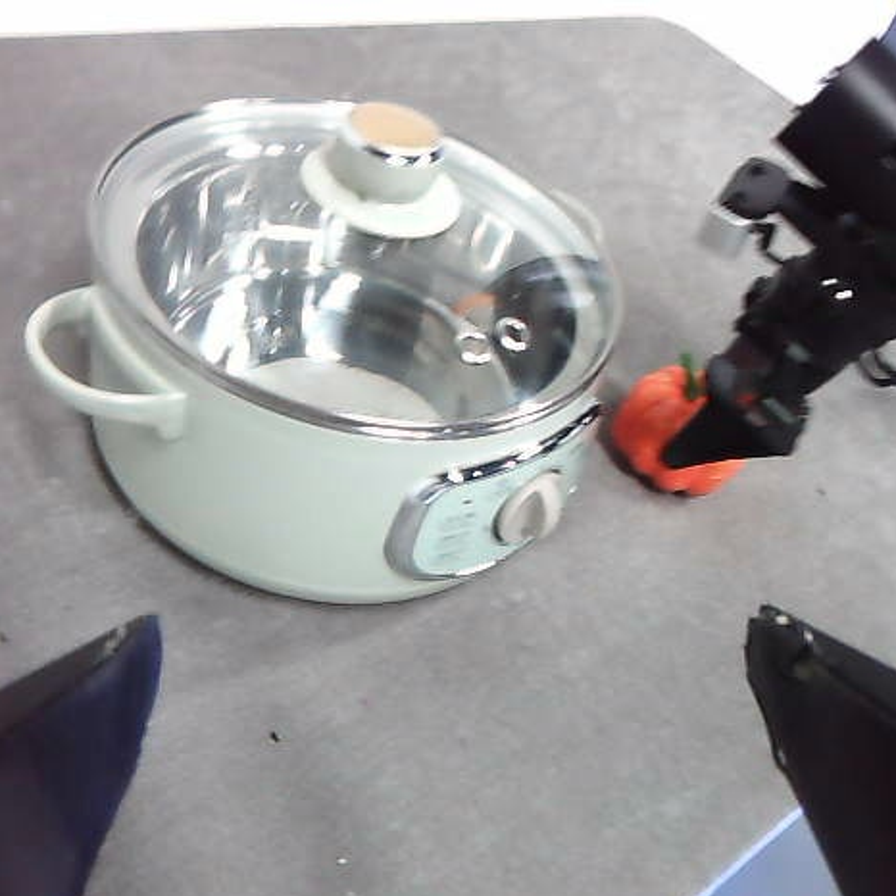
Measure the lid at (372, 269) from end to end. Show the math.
Physical size: about 23.7 cm
Endpoints: (101, 179), (608, 348)
Size in pixels = sqrt((608 - 101)^2 + (348 - 179)^2) = 534 px
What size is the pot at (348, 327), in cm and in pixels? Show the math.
Physical size: about 23.4 cm
Endpoints: (89, 227), (579, 472)
Size in pixels = sqrt((579 - 89)^2 + (472 - 227)^2) = 548 px
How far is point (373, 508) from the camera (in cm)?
35.4
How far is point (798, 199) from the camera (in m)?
0.416
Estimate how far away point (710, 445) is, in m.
0.488
